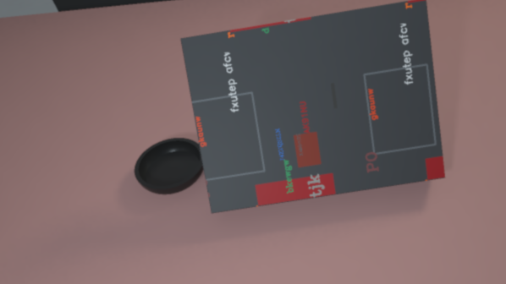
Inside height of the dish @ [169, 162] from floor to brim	0.4in
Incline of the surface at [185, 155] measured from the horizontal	2°
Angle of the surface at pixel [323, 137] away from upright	41°
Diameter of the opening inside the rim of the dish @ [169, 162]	2.2in
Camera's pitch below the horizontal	42°
